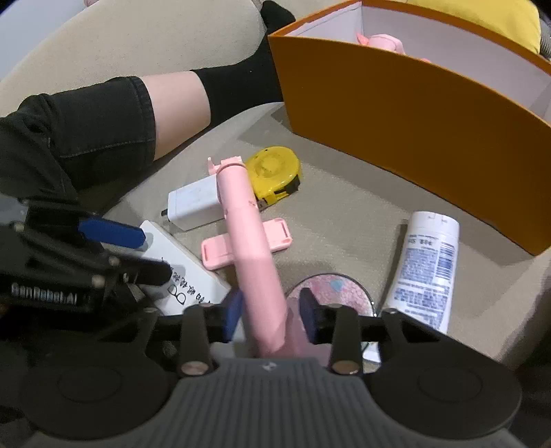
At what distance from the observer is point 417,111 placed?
152 mm

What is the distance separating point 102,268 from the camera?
10.5 cm

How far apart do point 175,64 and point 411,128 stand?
1.070ft

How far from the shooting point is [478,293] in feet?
0.503

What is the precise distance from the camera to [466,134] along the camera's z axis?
0.447 feet

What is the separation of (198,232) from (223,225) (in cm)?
2.7

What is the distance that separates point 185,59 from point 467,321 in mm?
454

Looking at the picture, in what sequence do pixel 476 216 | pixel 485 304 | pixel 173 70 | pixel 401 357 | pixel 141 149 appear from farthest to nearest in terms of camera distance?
1. pixel 173 70
2. pixel 141 149
3. pixel 476 216
4. pixel 485 304
5. pixel 401 357

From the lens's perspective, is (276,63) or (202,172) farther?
(202,172)

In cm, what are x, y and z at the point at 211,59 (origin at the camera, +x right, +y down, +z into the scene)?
(-10.0, -26.4, 32.2)

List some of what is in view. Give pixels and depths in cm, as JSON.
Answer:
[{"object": "round pink compact", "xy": [338, 293], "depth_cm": 18.1}, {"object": "white charger", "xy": [193, 206], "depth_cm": 23.0}, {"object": "white tube", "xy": [425, 269], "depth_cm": 15.9}, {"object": "yellow tape measure", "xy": [273, 172], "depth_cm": 23.3}, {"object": "orange box", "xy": [413, 131], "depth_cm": 17.0}, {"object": "pink selfie stick", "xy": [240, 206], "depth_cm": 19.5}]

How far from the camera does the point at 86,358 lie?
4.8 centimetres

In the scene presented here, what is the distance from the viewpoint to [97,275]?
0.335ft

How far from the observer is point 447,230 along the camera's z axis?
163 mm

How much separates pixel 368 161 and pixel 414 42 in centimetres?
21.9

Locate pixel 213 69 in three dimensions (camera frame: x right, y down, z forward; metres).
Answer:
(-0.086, -0.222, 0.295)

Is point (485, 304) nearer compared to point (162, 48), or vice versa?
point (485, 304)

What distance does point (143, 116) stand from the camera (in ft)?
0.760
